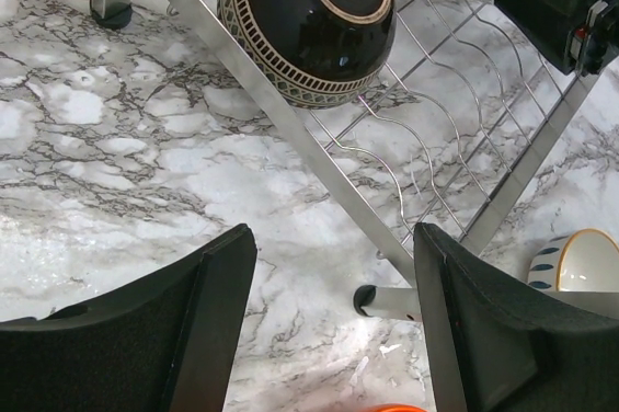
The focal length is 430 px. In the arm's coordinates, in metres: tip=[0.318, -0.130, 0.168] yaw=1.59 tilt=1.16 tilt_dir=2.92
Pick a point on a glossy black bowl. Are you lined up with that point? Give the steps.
Glossy black bowl: pixel (305, 0)
Spot straight below the gripper: (228, 254)
Offset right in the image ≈ 0.005 m
Offset up in the image ≈ 0.122 m
Image right, in the arm's axes = (cos(yaw), sin(yaw)) = (cos(1.59), sin(1.59)) = (-0.019, 1.000)
Image up, in the arm's axes = (-sin(yaw), cos(yaw)) = (-1.000, -0.019)
Move = offset right × image right + offset up × image up = 0.005 × (-0.019, 1.000) + 0.122 × (-1.000, -0.019) = (-0.122, 0.003) m
Target = tip + move = (0.318, -0.130) + (-0.122, 0.003) = (0.196, -0.127) m
Distance to move = √((-0.122)² + 0.003²) = 0.122 m
Lined up (within 0.02 m)? 0.122 ≥ 0.02, so no
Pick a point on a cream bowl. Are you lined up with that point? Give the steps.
Cream bowl: pixel (583, 261)
Spot straight below the gripper: (228, 254)
Offset right in the image ≈ 0.332 m
Offset up in the image ≈ -0.002 m
Image right, in the arm's axes = (cos(yaw), sin(yaw)) = (cos(1.59), sin(1.59)) = (-0.019, 1.000)
Image up, in the arm's axes = (-sin(yaw), cos(yaw)) = (-1.000, -0.019)
Move = offset right × image right + offset up × image up = 0.332 × (-0.019, 1.000) + (-0.002) × (-1.000, -0.019) = (-0.004, 0.332) m
Target = tip + move = (0.318, -0.130) + (-0.004, 0.332) = (0.314, 0.202) m
Distance to move = √((-0.004)² + 0.332²) = 0.332 m
Lined up (within 0.02 m)? 0.332 ≥ 0.02, so no
